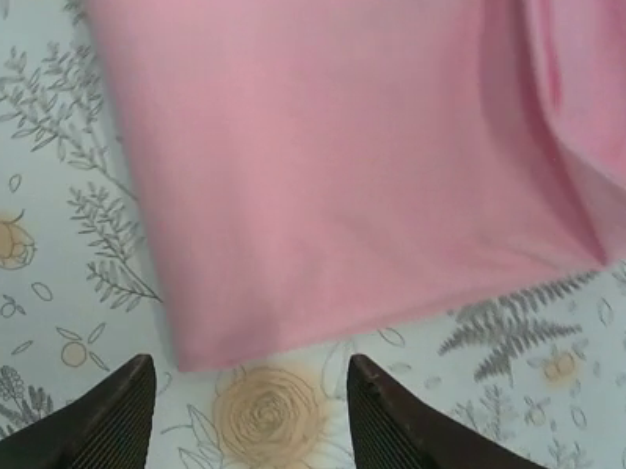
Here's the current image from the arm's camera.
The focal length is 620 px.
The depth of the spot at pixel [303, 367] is 0.235 metres.
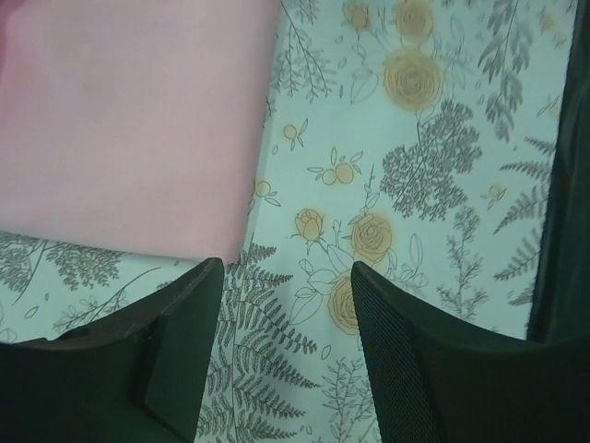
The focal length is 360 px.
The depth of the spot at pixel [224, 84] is 0.219 metres.
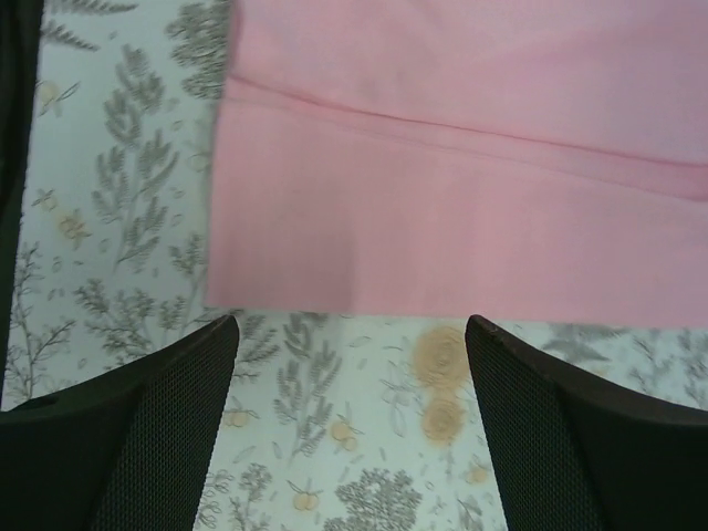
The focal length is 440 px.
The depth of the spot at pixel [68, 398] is 0.078 metres.
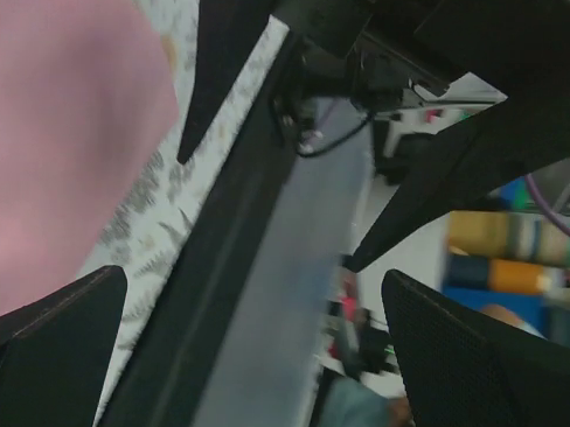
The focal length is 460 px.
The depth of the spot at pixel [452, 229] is 2.488 metres.
